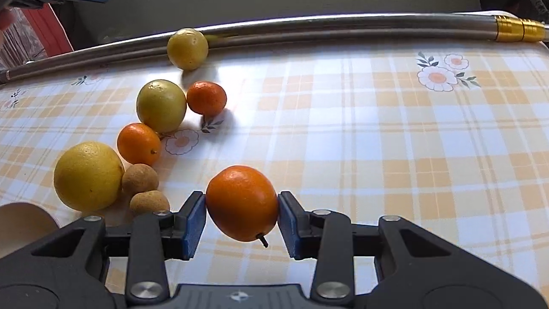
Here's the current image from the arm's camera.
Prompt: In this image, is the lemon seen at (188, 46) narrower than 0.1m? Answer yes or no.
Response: Yes

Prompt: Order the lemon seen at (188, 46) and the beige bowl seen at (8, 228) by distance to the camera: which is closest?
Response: The beige bowl

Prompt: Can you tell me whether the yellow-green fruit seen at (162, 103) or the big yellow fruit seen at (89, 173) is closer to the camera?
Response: The big yellow fruit

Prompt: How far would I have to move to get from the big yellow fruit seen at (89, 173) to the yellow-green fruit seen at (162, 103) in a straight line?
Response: 0.086m

